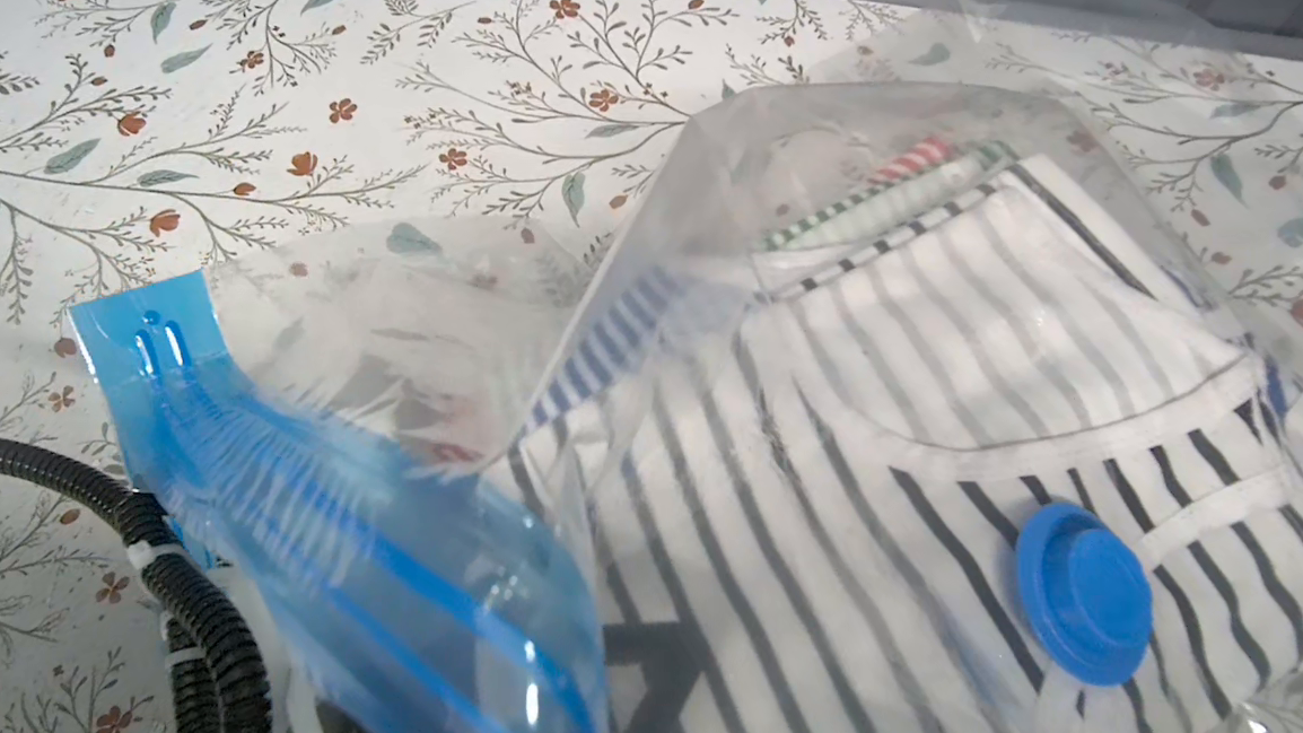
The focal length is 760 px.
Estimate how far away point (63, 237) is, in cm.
38.8
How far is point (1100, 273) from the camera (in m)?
0.290
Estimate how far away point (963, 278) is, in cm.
29.2
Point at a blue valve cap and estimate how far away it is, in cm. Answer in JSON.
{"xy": [1082, 598], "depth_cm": 23.6}
